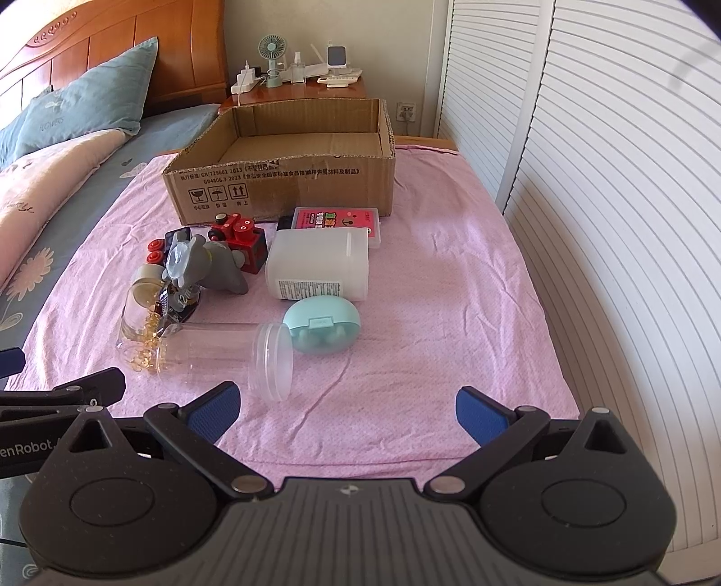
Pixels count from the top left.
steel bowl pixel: not visible
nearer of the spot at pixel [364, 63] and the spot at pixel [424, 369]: spot at pixel [424, 369]
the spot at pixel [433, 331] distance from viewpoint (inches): 10.6
